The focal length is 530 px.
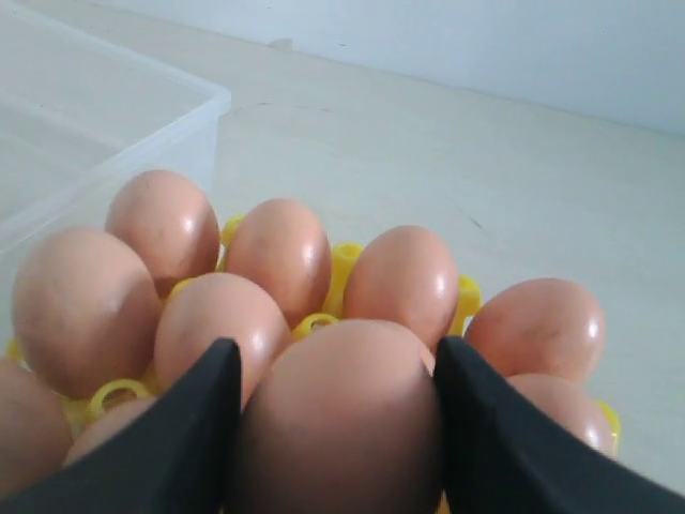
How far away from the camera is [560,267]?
0.320 metres

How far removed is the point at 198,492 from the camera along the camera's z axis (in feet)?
0.283

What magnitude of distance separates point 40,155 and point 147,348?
20.2 cm

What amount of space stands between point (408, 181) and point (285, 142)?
0.093m

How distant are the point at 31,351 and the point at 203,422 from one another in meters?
0.096

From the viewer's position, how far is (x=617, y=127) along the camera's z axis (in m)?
0.511

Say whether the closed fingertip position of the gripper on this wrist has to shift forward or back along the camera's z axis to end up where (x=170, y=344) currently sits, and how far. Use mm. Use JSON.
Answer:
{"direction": "forward", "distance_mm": 34}

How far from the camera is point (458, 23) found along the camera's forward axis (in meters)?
0.481

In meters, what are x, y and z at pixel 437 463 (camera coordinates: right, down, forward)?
(0.017, 0.041, 0.095)

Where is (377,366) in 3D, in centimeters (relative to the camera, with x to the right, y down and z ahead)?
(0.7, 2.4, 9.5)

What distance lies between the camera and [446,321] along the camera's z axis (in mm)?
193

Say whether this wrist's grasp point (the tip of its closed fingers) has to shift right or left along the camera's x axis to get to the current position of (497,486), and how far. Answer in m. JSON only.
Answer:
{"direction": "right", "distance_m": 0.024}

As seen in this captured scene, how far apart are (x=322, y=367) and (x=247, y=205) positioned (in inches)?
9.11

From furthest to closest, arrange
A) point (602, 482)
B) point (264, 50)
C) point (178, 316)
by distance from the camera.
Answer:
1. point (264, 50)
2. point (178, 316)
3. point (602, 482)

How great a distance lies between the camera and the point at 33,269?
0.160m

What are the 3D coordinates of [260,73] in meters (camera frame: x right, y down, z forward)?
(-0.072, -0.145, 0.472)

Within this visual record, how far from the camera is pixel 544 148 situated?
45.0cm

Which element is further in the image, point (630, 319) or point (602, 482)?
point (630, 319)

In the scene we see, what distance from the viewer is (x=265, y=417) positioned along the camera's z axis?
0.303 feet

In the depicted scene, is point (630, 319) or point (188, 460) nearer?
point (188, 460)

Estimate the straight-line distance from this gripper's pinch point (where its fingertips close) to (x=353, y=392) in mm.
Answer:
31

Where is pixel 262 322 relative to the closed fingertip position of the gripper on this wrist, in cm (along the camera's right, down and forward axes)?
(-2.3, -0.6, 3.9)

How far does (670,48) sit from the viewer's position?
1.534ft

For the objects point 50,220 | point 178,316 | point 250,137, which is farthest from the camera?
point 250,137

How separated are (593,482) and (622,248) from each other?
321 mm

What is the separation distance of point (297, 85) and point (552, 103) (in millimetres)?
249

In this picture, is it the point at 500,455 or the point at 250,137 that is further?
the point at 250,137
